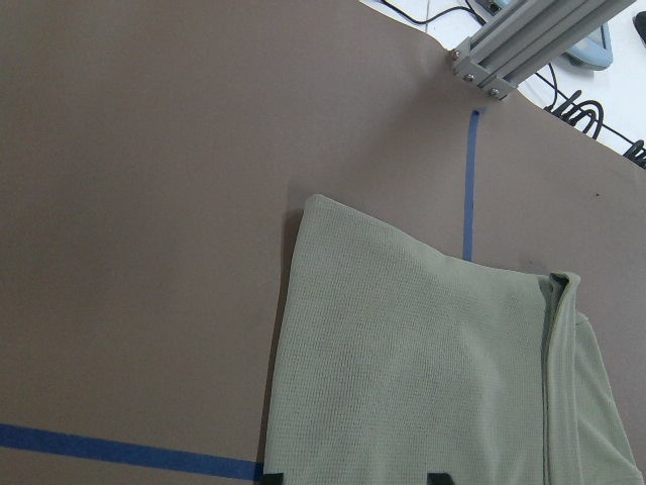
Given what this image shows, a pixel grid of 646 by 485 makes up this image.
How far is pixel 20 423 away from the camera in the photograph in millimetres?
228

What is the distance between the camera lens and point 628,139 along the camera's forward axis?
75.7 cm

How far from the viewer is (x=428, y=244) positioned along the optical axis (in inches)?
15.25

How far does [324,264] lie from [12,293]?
187 millimetres

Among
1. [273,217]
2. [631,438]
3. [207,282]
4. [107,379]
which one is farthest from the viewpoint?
[631,438]

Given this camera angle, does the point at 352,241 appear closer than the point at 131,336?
No

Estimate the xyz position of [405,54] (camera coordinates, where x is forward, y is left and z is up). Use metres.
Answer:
(0.443, -0.077, 0.180)

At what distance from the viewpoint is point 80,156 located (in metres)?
0.280

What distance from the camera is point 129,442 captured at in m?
0.248

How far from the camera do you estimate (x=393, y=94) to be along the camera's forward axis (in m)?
0.420

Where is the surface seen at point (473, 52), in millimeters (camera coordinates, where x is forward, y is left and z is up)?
(440, -141, 181)

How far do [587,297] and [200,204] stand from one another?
387 mm

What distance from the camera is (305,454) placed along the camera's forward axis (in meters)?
0.283

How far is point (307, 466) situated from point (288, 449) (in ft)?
0.053

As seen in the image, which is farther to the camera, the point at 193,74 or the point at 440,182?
the point at 440,182

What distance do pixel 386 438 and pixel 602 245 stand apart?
0.344m

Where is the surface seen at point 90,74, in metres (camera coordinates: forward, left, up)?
(0.298, 0.148, 0.109)

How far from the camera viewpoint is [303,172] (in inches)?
13.80

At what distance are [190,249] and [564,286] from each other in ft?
1.139

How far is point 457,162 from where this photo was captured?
0.433 metres

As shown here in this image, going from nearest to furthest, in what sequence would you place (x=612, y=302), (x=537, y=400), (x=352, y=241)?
(x=352, y=241) < (x=537, y=400) < (x=612, y=302)

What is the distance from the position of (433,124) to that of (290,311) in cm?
23.2

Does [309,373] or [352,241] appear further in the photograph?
[352,241]
